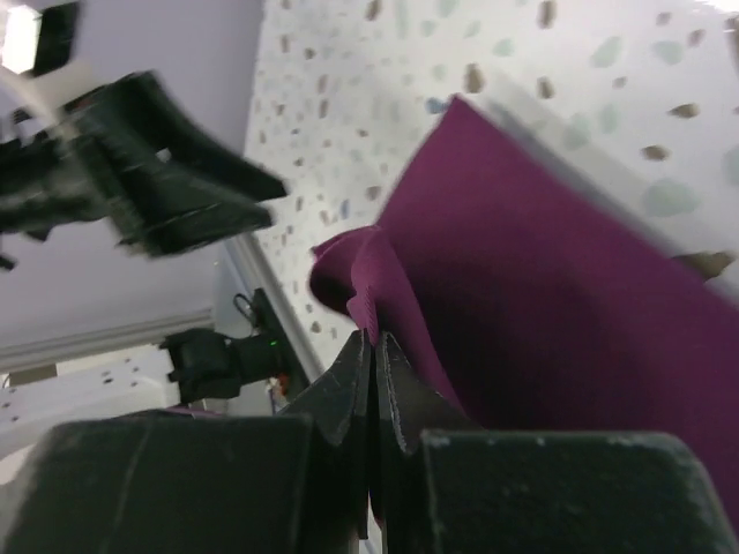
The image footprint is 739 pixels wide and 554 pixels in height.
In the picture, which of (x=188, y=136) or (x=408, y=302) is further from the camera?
(x=188, y=136)

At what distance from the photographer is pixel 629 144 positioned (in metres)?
0.217

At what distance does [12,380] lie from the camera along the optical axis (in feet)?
2.378

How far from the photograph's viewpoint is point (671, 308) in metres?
0.198

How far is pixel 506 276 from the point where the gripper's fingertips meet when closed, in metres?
0.116

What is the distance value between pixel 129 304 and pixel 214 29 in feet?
1.667

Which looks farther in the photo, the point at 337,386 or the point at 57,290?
the point at 57,290

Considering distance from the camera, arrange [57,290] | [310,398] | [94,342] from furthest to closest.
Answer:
1. [94,342]
2. [57,290]
3. [310,398]

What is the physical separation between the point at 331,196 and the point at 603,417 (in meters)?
0.331

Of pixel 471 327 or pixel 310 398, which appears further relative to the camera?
pixel 471 327

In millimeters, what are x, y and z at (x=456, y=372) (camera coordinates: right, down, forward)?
(43, 49, 251)

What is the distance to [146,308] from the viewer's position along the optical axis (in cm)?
85.0

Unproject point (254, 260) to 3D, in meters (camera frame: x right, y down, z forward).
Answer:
(-0.186, -0.036, 0.680)

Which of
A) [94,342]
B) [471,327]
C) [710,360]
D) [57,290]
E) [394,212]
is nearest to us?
[710,360]

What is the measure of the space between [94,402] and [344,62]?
0.431 metres

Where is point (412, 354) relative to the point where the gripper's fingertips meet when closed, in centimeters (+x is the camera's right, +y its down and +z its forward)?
(1.1, 0.3, -1.7)

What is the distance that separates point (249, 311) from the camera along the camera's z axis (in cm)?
69.9

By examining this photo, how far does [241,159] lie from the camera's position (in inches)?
12.63

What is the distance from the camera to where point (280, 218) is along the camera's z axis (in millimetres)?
586

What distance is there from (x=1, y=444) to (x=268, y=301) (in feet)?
1.065

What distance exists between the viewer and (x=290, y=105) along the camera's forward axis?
1.661 ft

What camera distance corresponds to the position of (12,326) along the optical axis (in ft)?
2.404

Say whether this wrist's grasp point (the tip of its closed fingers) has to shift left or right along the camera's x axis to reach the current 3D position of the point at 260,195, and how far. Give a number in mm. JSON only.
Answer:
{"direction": "left", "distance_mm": 86}

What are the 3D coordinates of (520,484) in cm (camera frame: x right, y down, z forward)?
(1.0, 1.4, 3.1)

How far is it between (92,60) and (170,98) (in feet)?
1.025

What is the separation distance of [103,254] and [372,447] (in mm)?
774

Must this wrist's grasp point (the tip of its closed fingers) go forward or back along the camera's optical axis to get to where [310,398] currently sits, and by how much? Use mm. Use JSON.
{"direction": "back", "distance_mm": 62}
